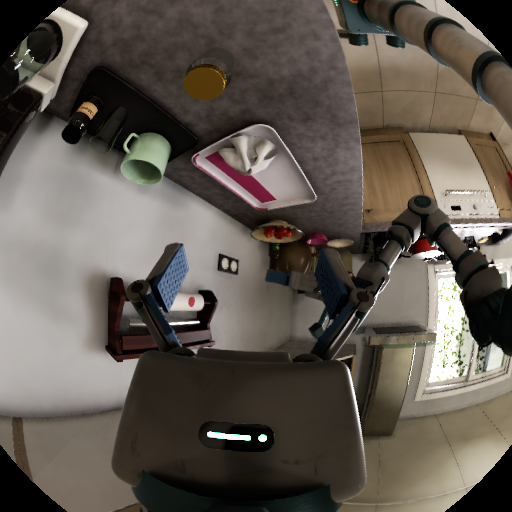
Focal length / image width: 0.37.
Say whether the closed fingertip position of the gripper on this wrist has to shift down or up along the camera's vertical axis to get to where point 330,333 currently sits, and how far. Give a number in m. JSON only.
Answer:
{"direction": "down", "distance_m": 0.032}

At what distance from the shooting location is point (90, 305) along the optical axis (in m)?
0.360

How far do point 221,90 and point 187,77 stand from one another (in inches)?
2.26

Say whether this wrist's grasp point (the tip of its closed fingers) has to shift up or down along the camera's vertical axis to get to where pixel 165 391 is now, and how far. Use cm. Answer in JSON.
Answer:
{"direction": "down", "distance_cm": 3.6}

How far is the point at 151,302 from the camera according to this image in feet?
0.276

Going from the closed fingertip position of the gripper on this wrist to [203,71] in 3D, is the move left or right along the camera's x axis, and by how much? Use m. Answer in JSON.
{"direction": "left", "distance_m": 0.071}

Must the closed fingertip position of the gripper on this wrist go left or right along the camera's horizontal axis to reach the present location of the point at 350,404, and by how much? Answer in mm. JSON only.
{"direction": "right", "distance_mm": 30}

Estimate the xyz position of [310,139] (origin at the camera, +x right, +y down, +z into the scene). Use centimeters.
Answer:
(14.0, -30.0, 41.7)

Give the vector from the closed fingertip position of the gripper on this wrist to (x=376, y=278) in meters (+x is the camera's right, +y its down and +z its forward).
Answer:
(0.267, 0.047, 0.224)

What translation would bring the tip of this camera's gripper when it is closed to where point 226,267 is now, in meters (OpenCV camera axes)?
(-0.135, 0.052, 0.755)

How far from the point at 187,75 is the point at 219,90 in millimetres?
56

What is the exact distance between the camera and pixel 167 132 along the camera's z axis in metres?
0.390

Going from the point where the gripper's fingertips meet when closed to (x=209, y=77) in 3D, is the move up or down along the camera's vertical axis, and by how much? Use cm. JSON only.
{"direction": "up", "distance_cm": 25.9}

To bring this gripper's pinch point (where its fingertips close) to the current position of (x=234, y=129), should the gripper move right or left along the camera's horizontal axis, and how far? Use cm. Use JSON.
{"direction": "left", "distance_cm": 5.0}

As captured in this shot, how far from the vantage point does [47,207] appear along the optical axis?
0.255 metres

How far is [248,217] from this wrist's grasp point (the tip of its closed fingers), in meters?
0.844

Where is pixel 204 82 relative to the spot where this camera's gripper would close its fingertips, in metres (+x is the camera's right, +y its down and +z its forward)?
(-0.073, -0.258, 0.056)

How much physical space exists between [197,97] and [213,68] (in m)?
0.059

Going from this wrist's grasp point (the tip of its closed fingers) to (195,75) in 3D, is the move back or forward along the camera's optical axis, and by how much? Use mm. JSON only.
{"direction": "forward", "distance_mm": 42}

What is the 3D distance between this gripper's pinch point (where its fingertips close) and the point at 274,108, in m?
0.382
